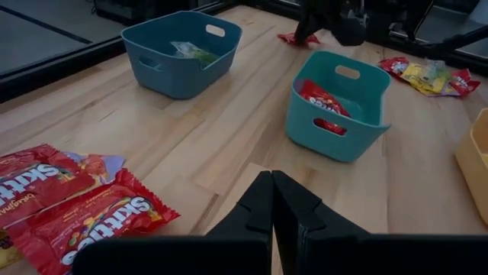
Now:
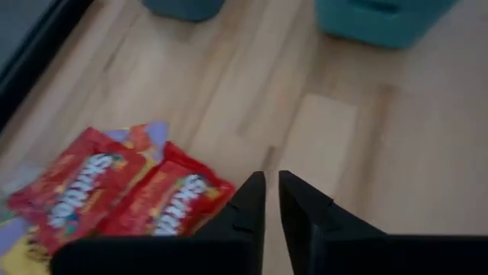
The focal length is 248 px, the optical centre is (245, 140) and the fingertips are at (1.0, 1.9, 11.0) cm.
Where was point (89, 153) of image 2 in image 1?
[38, 162]
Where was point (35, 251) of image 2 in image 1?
out of view
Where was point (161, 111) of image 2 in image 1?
[122, 151]
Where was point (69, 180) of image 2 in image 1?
[3, 177]
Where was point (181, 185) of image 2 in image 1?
[127, 202]
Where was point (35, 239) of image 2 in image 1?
out of view
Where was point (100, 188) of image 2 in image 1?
[33, 193]
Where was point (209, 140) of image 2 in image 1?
[161, 179]
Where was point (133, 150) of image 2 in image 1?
[84, 171]
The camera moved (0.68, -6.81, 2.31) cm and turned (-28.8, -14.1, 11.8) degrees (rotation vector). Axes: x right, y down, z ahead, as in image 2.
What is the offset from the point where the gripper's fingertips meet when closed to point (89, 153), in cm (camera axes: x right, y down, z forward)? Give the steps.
Match in image 1: (38, 162)
Lens distortion: small
With the camera's turn undone = (38, 162) rotated by (28.8, 14.1, -11.8) degrees = (115, 72)
Shift in y = 72 − 153 = -81 px
Pixels from centre = 72 − 140 = -68 px
Depth = (focal length × move down − pixels from centre × move ahead) ÷ shift = (248 × (-6.81) − (-68) × 2.31) ÷ (-81) = (-1688.88 − (-157.08)) ÷ (-81) = -1531.8 ÷ (-81) = 18.9 cm
Right of the camera ≈ -12.0 cm
Down from the camera ≈ 1.1 cm
From the fingertips = (right, down, depth) − fingertips = (-12.0, 1.1, 18.9) − (1.0, 1.9, 11.0) = (-13.0, -0.8, 7.9) cm
Would closing now pinch that exact spot? no
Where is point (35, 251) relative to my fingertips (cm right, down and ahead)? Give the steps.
Match in image 1: out of view, so can't triangulate
Depth by eye ≈ 16.9 cm
Right of the camera ≈ -14.5 cm
Down from the camera ≈ 7.7 cm
From the fingertips = (right, down, depth) − fingertips = (-14.5, 7.7, 16.9) − (1.0, 1.9, 11.0) = (-15.5, 5.8, 5.9) cm
Would closing now pinch that exact spot? no
